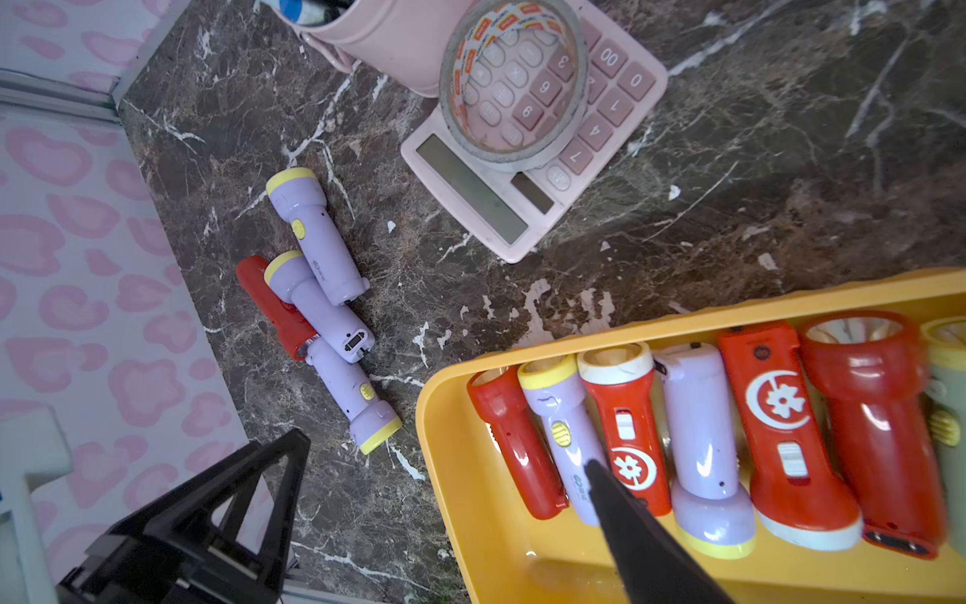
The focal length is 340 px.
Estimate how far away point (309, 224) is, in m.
0.32
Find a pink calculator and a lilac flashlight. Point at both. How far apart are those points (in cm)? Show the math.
Pink calculator: at (507, 206), depth ≈ 26.8 cm
Lilac flashlight: at (290, 278), depth ≈ 33.8 cm
Difference in the image plane ≈ 21.6 cm
Depth difference = 33.8 − 26.8 = 7.0 cm
Straight-line distance = √(difference in the image plane² + depth difference²) = √(21.6² + 7.0²) = 22.7 cm
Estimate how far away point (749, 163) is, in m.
0.22
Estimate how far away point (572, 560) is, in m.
0.29
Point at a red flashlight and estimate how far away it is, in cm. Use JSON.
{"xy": [863, 349], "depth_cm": 17.1}
